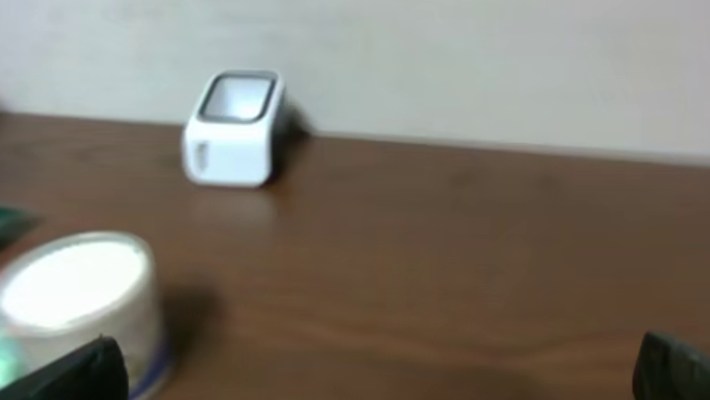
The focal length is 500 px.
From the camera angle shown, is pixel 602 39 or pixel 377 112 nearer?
pixel 602 39

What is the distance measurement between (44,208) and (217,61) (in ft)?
0.838

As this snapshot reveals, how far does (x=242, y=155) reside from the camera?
1.655 feet

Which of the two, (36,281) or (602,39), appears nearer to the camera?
(36,281)

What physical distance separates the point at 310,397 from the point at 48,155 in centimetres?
47.5

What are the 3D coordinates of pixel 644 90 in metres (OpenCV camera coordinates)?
(0.324, -0.122, 0.548)

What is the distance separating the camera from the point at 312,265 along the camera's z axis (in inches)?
16.24

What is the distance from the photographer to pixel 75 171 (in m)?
0.565

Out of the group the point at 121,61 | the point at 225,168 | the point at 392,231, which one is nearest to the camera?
the point at 392,231

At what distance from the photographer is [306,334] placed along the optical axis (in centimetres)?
34.8

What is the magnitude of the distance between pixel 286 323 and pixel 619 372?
22.2 centimetres

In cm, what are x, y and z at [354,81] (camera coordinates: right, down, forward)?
(0.0, -14.2, 60.3)

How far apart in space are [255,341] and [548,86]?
428 mm

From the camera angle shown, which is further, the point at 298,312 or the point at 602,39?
the point at 602,39

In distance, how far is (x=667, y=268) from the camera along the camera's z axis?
0.402m

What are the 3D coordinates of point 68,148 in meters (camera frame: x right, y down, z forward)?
(-0.346, -0.063, 0.618)

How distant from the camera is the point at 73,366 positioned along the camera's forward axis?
83 millimetres

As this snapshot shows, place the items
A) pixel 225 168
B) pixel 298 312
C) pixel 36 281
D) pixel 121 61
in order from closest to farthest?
pixel 36 281
pixel 298 312
pixel 225 168
pixel 121 61

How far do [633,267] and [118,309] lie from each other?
378 mm

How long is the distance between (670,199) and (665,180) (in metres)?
0.041

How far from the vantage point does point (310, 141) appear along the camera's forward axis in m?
0.625

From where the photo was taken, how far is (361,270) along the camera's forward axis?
406 millimetres

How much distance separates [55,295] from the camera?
0.874ft
